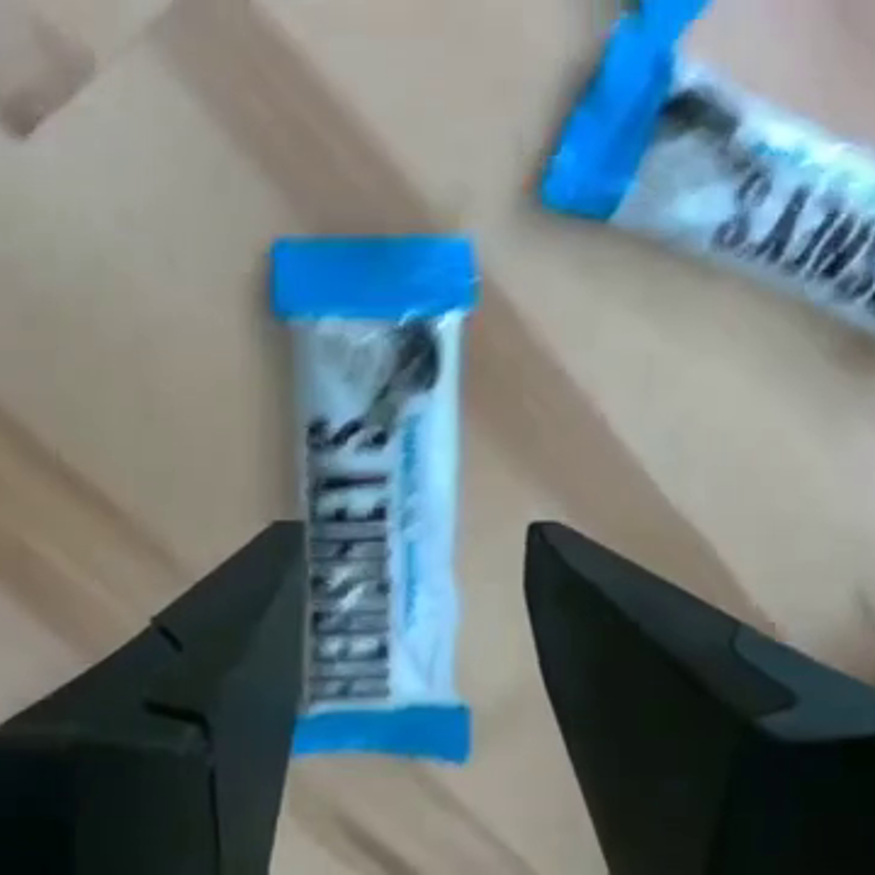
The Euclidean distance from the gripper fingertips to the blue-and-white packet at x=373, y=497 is 2.5 cm.
